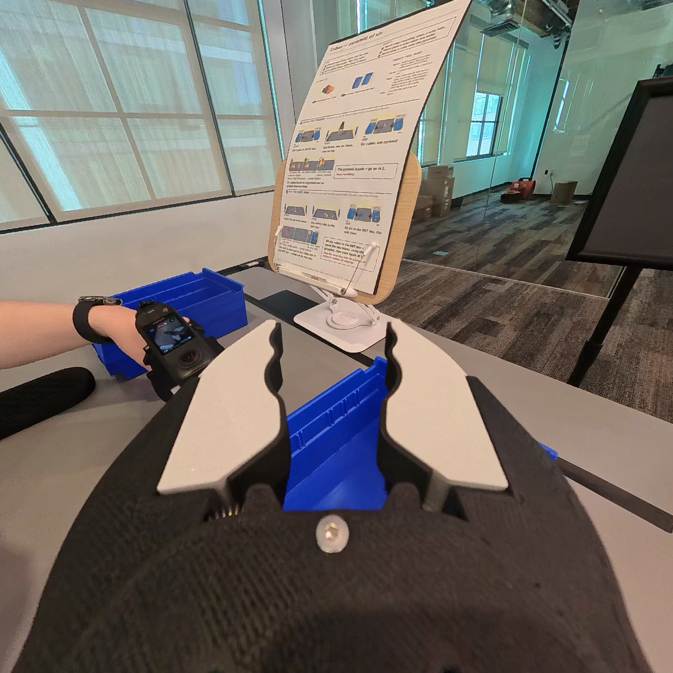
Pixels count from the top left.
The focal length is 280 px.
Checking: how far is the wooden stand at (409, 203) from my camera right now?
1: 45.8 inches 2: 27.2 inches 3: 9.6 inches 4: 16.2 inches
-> 4
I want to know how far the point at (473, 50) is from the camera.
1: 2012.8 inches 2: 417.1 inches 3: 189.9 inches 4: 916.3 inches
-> 3
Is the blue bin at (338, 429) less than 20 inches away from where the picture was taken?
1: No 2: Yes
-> 2
